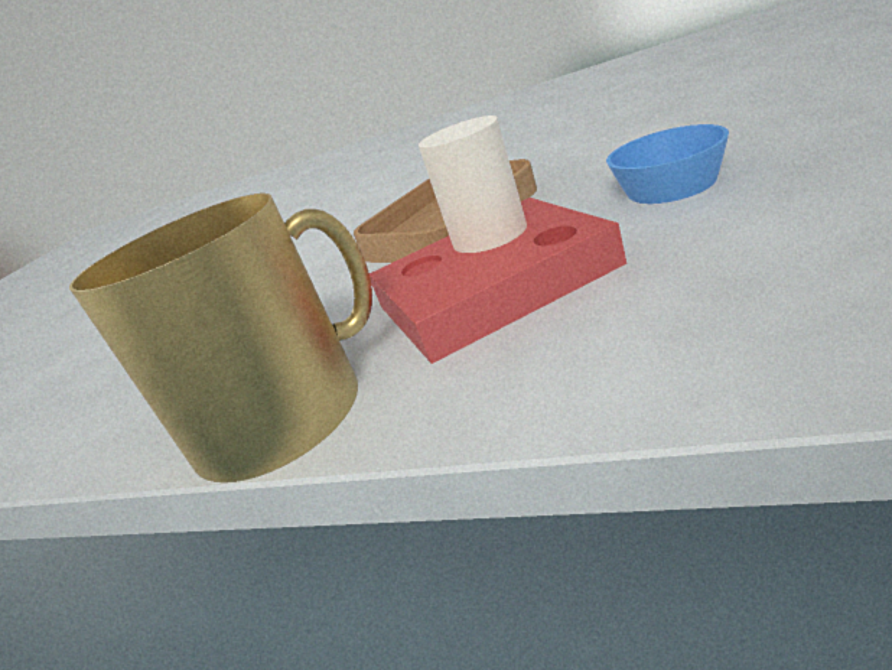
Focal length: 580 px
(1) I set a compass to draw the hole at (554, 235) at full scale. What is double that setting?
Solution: 2.4 centimeters
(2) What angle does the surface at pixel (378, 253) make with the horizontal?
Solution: 90°
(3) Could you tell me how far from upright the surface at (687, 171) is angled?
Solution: 18°
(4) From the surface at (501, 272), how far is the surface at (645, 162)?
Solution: 18.2 centimeters
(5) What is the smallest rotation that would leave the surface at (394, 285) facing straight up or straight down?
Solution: 0°
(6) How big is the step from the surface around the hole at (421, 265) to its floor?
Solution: 0.4 centimeters
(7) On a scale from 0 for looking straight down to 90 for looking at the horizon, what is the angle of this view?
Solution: 62°
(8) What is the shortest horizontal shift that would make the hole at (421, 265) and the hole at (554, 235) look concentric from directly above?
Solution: 8.1 centimeters
